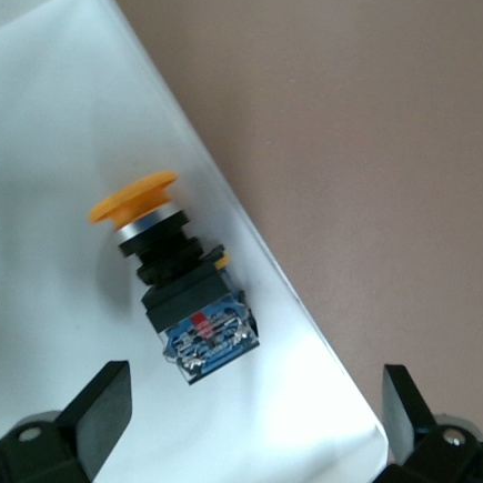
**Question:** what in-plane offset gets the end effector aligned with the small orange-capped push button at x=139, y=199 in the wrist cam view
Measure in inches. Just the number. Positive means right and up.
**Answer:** -2.1, +2.6

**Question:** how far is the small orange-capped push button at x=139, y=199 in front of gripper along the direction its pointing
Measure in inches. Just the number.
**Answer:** 1.2

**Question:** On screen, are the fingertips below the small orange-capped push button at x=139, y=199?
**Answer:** yes

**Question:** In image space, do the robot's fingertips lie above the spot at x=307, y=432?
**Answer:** yes

